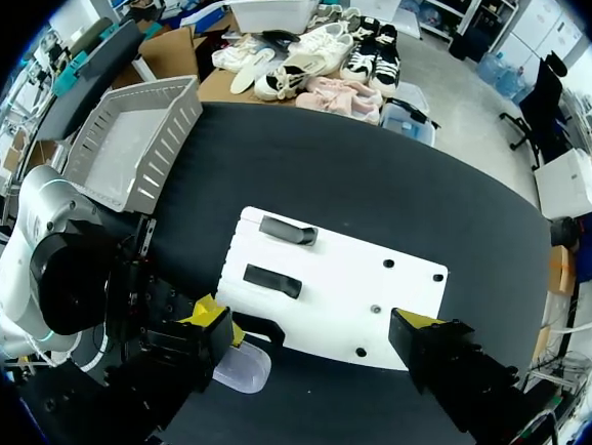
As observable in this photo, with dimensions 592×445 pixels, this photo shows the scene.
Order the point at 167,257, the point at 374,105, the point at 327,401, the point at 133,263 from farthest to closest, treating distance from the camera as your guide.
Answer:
1. the point at 374,105
2. the point at 167,257
3. the point at 327,401
4. the point at 133,263

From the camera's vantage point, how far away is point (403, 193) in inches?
11.23

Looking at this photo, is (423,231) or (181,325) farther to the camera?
(423,231)

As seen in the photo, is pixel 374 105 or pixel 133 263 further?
pixel 374 105

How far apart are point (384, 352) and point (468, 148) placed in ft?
5.347

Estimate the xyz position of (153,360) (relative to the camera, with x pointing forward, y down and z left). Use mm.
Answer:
(47, 42, 46)

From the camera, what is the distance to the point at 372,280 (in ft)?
0.829

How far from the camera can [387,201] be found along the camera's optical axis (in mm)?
283

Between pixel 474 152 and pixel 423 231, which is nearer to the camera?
pixel 423 231

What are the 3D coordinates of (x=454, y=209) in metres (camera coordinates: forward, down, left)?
(0.275, -0.023, -0.248)

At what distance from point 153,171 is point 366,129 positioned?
1.116 ft

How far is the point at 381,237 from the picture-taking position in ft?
0.893

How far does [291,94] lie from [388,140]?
0.448 meters

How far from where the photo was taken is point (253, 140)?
31.9cm

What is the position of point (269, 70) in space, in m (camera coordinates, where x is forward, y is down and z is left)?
(0.595, -0.513, 0.097)

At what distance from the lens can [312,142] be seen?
0.312 meters

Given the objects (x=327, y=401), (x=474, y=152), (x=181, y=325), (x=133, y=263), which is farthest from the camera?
(x=474, y=152)

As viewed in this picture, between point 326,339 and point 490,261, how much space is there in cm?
30.1

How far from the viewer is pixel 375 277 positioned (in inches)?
9.97

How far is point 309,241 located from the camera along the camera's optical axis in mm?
235

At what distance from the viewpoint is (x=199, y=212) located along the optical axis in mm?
296

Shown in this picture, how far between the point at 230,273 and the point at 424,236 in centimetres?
27.1

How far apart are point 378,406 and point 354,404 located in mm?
39
